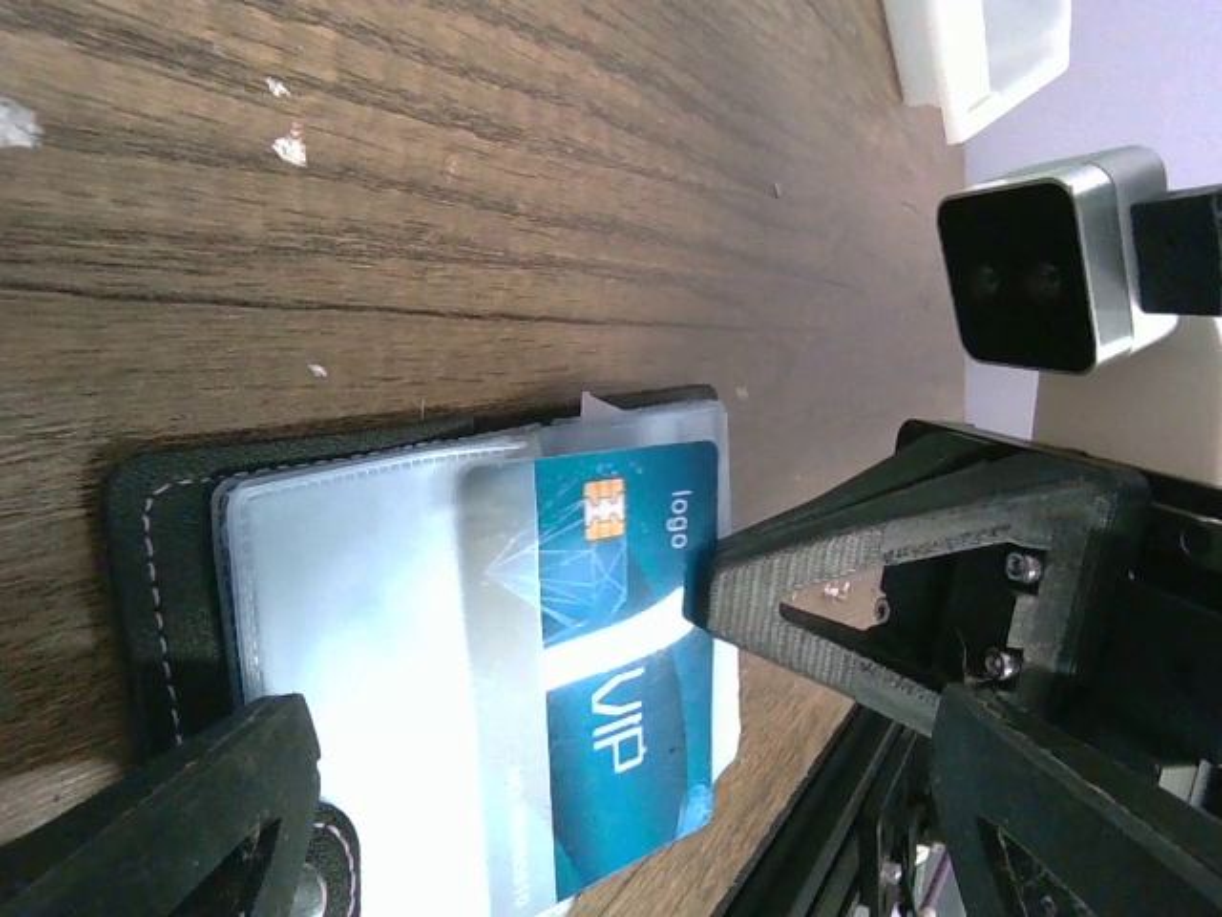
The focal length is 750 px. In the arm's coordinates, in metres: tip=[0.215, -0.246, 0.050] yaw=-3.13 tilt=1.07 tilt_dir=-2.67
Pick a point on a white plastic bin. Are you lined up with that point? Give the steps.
White plastic bin: at (974, 58)
Spot straight below the gripper: (421, 690)
Gap right in the image: about 0.335 m
Gap up in the image: about 0.226 m
Image right, in the arm's axes = (cos(yaw), sin(yaw)) = (cos(-3.13), sin(-3.13)) = (-1.000, -0.012)
Image up, in the arm's axes = (-sin(yaw), cos(yaw)) = (0.012, -1.000)
Move = gap right * image right + gap up * image up = 0.335 * (-1.000, -0.012) + 0.226 * (0.012, -1.000) = (-0.332, -0.230) m
Goal = tip + move = (0.215, -0.246) + (-0.332, -0.230) = (-0.117, -0.476) m
Length of the move = sqrt((-0.332)^2 + (-0.230)^2) = 0.404 m
Lined up (within 0.02 m)? 0.404 >= 0.02, so no
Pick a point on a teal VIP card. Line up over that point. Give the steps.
Teal VIP card: at (587, 549)
Spot straight below the gripper: (421, 690)
Gap right in the image: about 0.031 m
Gap up in the image: about 0.019 m
Image right, in the arm's axes = (cos(yaw), sin(yaw)) = (cos(-3.13), sin(-3.13)) = (-1.000, -0.012)
Image up, in the arm's axes = (-sin(yaw), cos(yaw)) = (0.012, -1.000)
Move = gap right * image right + gap up * image up = 0.031 * (-1.000, -0.012) + 0.019 * (0.012, -1.000) = (-0.031, -0.019) m
Goal = tip + move = (0.215, -0.246) + (-0.031, -0.019) = (0.184, -0.265) m
Length of the move = sqrt((-0.031)^2 + (-0.019)^2) = 0.036 m
Lined up before moving (within 0.02 m)? 0.036 >= 0.02, so no
